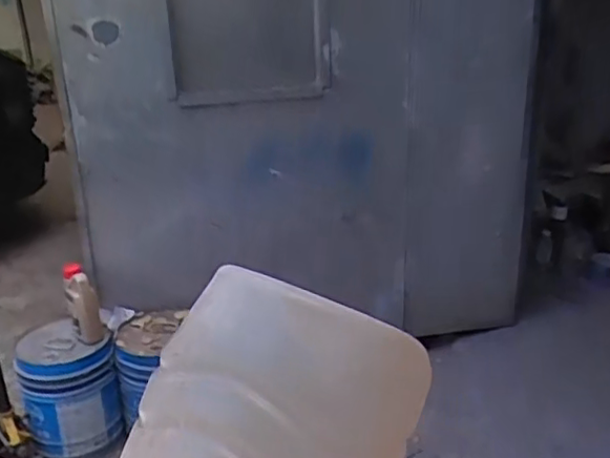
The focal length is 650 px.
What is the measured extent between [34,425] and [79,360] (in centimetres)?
22.6

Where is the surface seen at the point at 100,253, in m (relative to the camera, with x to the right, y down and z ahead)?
(-0.661, 0.080, 2.093)

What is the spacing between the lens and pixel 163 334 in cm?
185.0

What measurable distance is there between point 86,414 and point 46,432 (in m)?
0.114

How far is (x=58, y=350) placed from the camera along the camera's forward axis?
1750 millimetres

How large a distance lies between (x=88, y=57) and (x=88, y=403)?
93.0cm

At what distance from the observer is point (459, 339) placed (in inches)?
89.81

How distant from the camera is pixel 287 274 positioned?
7.087ft

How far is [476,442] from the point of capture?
1814 mm

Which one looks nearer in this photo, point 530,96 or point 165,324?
point 165,324

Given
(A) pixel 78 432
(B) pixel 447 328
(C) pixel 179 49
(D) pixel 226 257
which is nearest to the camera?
(C) pixel 179 49

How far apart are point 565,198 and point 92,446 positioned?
6.729 feet

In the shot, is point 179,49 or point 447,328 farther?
point 447,328

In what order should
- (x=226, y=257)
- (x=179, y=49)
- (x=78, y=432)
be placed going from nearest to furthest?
(x=179, y=49) < (x=78, y=432) < (x=226, y=257)

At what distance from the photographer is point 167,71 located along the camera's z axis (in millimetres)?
1643

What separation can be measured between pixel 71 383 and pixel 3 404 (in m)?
0.175

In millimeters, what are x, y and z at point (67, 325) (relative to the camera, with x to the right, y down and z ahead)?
(-671, 272, 1830)

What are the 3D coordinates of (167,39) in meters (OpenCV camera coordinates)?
(-0.340, -0.468, 1.601)

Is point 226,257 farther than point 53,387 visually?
Yes

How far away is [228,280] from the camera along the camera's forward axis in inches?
6.03

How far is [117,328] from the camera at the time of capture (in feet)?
6.181

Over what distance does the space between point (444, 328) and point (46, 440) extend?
1.309m

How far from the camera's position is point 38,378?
5.661 ft
